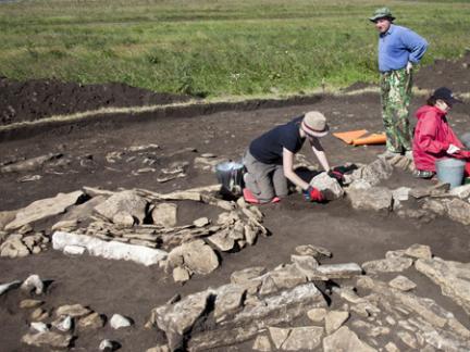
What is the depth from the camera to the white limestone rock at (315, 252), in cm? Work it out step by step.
Edges: (295, 247), (332, 255)
Actual size parallel to the image plane ≈ 40.1 cm
Size in pixels = √((332 − 295)² + (255 − 247)²) = 38 px
Focal length ≈ 540 px
Distance = focal length × actual size ÷ size in pixels = 540 × 40.1 ÷ 38 = 569.8 cm
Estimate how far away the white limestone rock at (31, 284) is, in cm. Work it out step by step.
Edges: (20, 285), (45, 285)
Actual size parallel to the image plane ≈ 23.4 cm
Size in pixels = 45 − 20 = 25 px
Distance = focal length × actual size ÷ size in pixels = 540 × 23.4 ÷ 25 = 505.4 cm
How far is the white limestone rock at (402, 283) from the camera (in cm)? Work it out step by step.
Edges: (391, 279), (415, 288)
Actual size parallel to the image plane ≈ 22.6 cm
Size in pixels = √((415 − 391)² + (288 − 279)²) = 26 px
Distance = focal length × actual size ÷ size in pixels = 540 × 22.6 ÷ 26 = 469.4 cm
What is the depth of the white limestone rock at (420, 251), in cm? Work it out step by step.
Edges: (404, 250), (432, 252)
Actual size parallel to the image plane ≈ 28.8 cm
Size in pixels = √((432 − 404)² + (252 − 250)²) = 28 px
Distance = focal length × actual size ÷ size in pixels = 540 × 28.8 ÷ 28 = 555.4 cm
